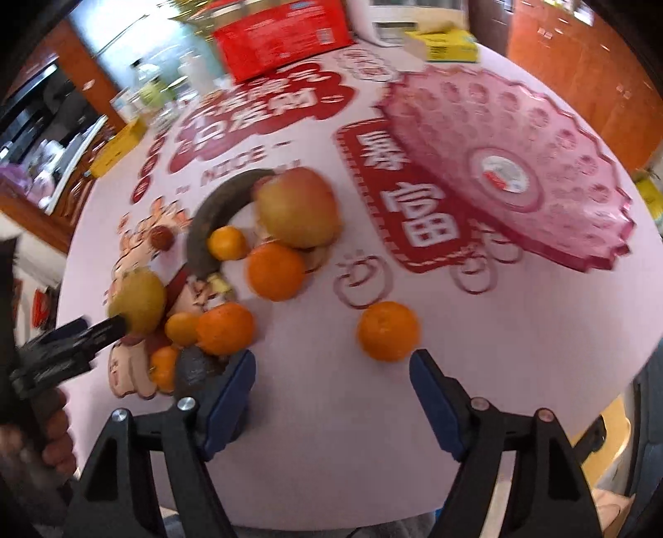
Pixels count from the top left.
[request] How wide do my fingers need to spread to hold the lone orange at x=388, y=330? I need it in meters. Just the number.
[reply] 0.041
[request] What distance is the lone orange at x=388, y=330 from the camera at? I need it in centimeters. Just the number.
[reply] 14.7
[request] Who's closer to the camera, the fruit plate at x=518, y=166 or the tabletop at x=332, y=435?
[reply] tabletop
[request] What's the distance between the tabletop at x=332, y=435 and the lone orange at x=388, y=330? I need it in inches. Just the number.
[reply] 3.5
